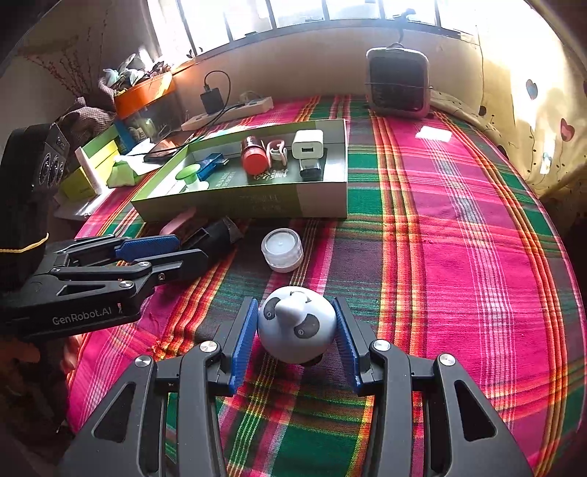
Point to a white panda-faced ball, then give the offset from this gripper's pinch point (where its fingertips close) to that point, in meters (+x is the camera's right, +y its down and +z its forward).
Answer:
[297, 327], offset (0.002, 0.002, -0.028)

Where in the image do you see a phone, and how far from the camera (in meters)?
(161, 149), 0.393 meters

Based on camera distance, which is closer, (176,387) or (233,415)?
(176,387)

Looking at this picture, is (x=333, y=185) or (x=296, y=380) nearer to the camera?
(x=296, y=380)

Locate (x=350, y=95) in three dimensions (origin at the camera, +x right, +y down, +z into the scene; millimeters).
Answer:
(149, -385, 469)

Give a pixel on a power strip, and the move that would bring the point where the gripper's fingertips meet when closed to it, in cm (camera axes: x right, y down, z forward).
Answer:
(232, 113), offset (-14.6, -36.1, 34.4)

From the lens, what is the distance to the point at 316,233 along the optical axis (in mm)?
176

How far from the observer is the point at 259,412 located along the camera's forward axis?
3.87 inches

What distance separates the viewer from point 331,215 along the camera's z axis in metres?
0.183

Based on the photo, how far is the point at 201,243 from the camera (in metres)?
0.168

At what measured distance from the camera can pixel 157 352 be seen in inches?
5.16

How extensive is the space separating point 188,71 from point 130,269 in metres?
0.756

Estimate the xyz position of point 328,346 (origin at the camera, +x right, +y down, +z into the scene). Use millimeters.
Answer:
(18, 49, 101)

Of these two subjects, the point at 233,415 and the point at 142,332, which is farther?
the point at 142,332

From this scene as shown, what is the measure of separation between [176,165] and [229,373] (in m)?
0.315

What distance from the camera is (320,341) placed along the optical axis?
0.323ft

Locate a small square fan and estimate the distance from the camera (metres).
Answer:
(398,83), 0.277 metres

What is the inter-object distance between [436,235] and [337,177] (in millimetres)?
114

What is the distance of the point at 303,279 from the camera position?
153 millimetres

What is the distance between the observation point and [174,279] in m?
0.128

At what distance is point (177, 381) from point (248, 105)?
56.7cm
